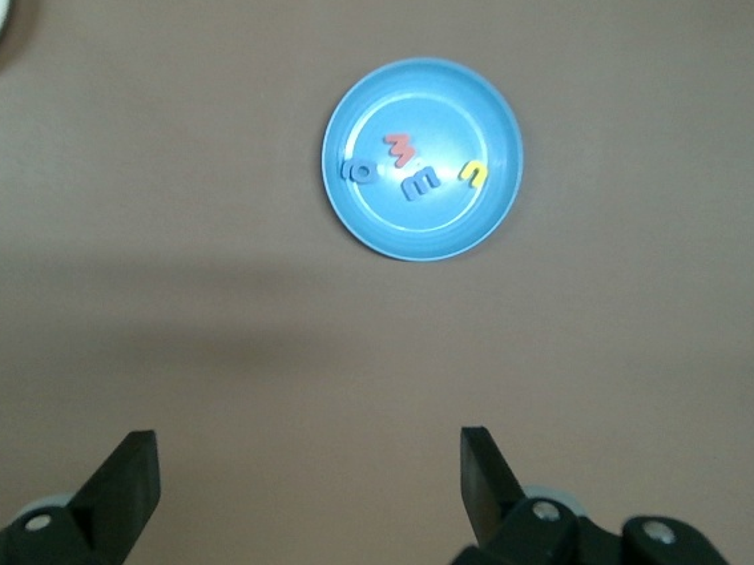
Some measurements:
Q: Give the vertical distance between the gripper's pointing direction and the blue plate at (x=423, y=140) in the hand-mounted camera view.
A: 12.7 cm up
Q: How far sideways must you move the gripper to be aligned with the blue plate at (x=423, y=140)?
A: 9.4 cm right
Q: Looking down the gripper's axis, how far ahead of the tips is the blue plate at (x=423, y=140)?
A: 37.4 cm
